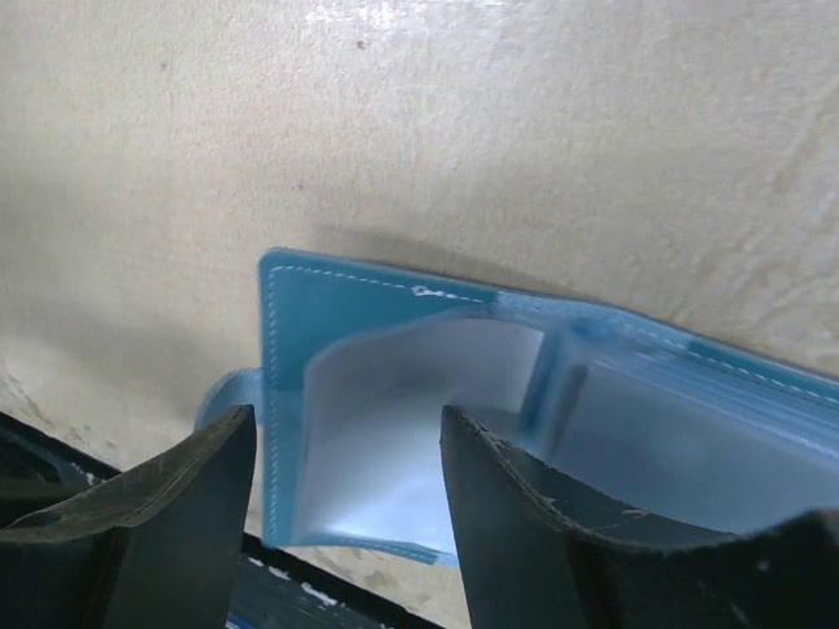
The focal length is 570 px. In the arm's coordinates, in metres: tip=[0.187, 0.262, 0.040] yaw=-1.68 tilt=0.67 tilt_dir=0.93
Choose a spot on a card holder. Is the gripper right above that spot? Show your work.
Card holder: pixel (725, 439)
Where the gripper would land: (369, 401)
Error right in the image ≈ 0.081 m
Error up in the image ≈ 0.018 m, after correcting for the viewing angle (in raw pixels, the point is below the landing spot)
Image right, in the arm's axes = (cos(yaw), sin(yaw)) = (cos(-1.68), sin(-1.68)) = (-0.109, -0.994)
Image up, in the arm's axes = (-sin(yaw), cos(yaw)) = (0.994, -0.109)
Move = error right · image right + error up · image up = 0.081 · (-0.109, -0.994) + 0.018 · (0.994, -0.109) = (0.009, -0.082) m
Target = tip + move = (0.187, 0.262) + (0.009, -0.082) = (0.196, 0.180) m
Length of the move = √(0.009² + (-0.082)²) = 0.082 m
Lined up (within 0.02 m)? 0.082 ≥ 0.02, so no
